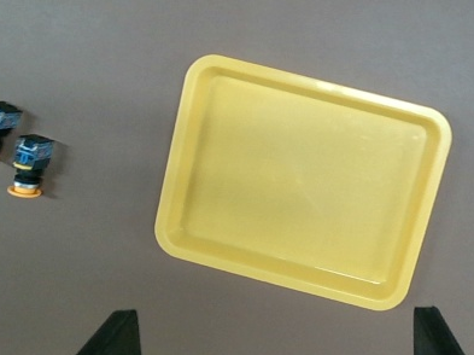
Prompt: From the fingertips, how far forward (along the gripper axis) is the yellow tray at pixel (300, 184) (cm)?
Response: 44.1

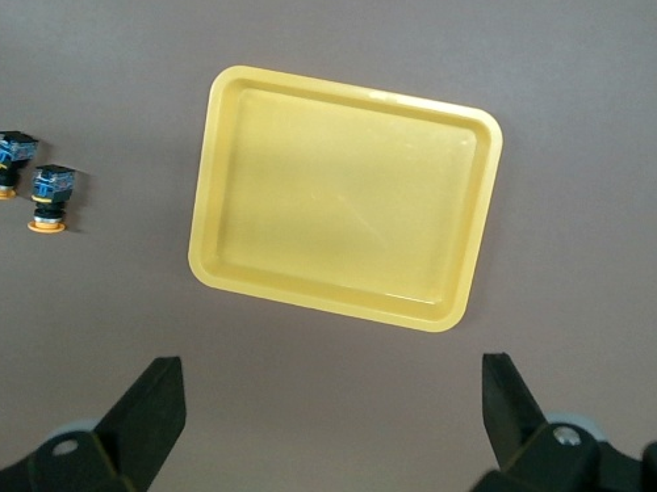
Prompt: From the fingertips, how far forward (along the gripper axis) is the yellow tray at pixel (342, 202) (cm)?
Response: 44.5

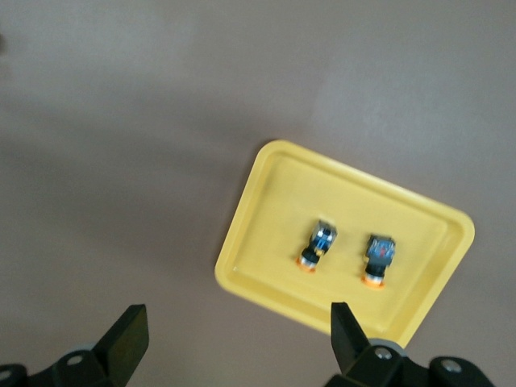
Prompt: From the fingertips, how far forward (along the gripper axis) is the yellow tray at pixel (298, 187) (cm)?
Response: 33.1

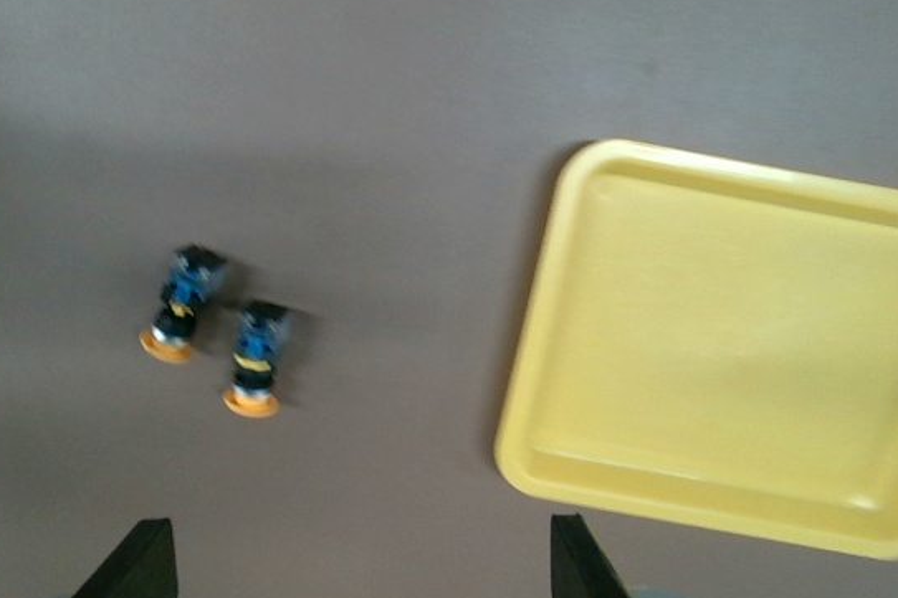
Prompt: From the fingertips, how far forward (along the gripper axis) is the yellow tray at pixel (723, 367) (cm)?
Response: 30.5

